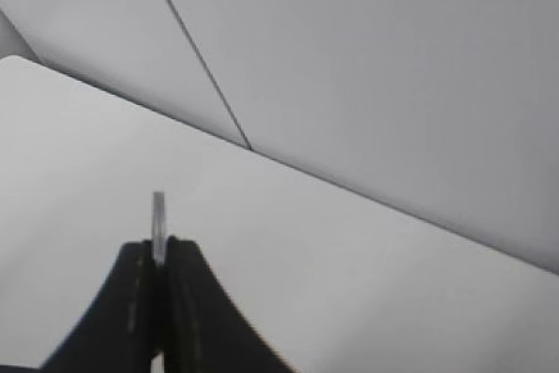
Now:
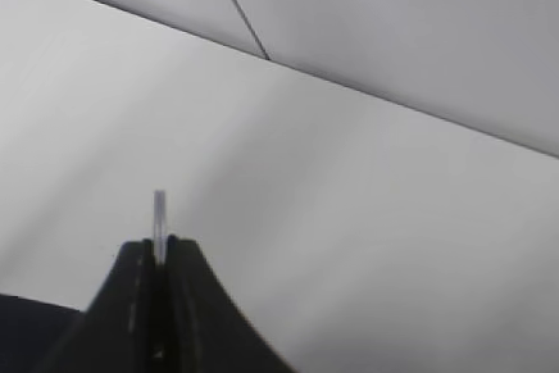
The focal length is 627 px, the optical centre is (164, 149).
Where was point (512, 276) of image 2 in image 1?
[480, 370]
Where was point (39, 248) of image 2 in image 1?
[16, 327]
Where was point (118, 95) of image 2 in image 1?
[100, 174]
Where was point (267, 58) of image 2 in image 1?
[249, 148]
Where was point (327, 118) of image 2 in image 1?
[303, 207]
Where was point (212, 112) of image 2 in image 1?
[192, 195]
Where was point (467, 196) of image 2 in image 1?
[436, 290]
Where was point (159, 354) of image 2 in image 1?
on the gripper
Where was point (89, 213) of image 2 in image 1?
[68, 292]
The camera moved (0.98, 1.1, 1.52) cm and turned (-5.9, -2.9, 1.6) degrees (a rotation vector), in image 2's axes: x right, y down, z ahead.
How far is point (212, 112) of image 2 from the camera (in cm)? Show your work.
In image 1: (192, 195)
Lens distortion: small
With the camera's turn undone = (192, 195) rotated by (5.9, 2.9, -1.6) degrees = (224, 129)
Disparity in y = 129 - 112 = 17 px
Pixels from centre = 129 - 149 = -20 px
Depth = (focal length × move down - pixels from centre × move ahead) / disparity = (627 × 1.1 - (-20) × 1.52) / 17 = (689.7 - (-30.4)) / 17 = 720.1 / 17 = 42.4 cm
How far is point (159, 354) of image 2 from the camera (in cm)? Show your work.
In image 1: it moves with the camera, so can't triangulate
Estimated depth ≈ 10.3 cm
